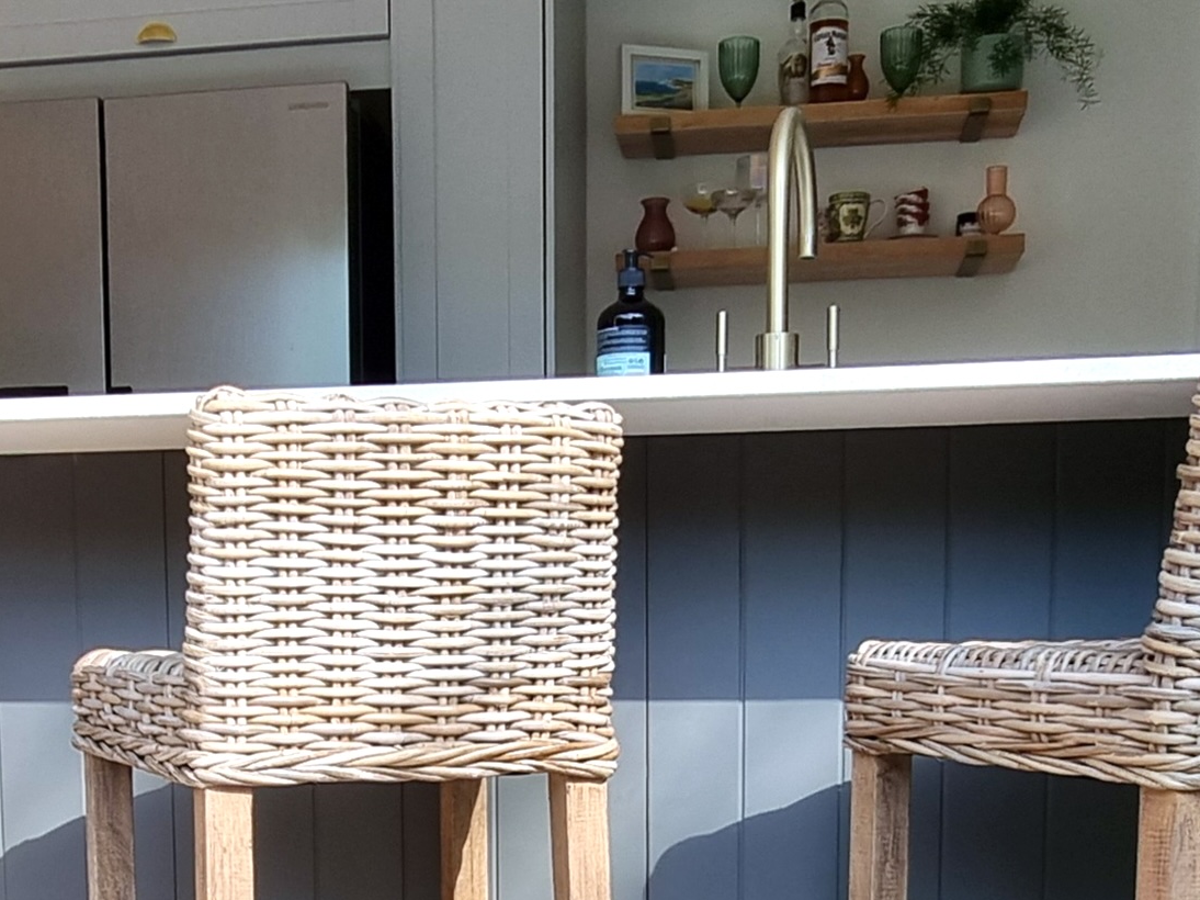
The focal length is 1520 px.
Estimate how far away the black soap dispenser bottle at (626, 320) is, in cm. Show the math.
Opposite edges: (628, 250), (628, 375)
Physical size ≈ 15.4 cm
Apparent size = 375 − 250 = 125 px
Distance = focal length × physical size / apparent size = 1520 × 15.4 / 125 = 187.3 cm
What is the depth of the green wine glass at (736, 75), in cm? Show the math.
Opposite edges: (739, 35), (739, 106)
Physical size ≈ 16.2 cm
Apparent size = 106 − 35 = 71 px
Distance = focal length × physical size / apparent size = 1520 × 16.2 / 71 = 346.8 cm
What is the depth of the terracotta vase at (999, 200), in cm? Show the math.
Opposite edges: (988, 166), (1002, 233)
Physical size ≈ 15.5 cm
Apparent size = √((1002 − 988)² + (233 − 166)²) = 68 px
Distance = focal length × physical size / apparent size = 1520 × 15.5 / 68 = 346.5 cm
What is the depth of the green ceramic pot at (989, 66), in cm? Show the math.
Opposite edges: (960, 62), (1025, 62)
Physical size ≈ 14.7 cm
Apparent size = 1025 − 960 = 65 px
Distance = focal length × physical size / apparent size = 1520 × 14.7 / 65 = 343.8 cm
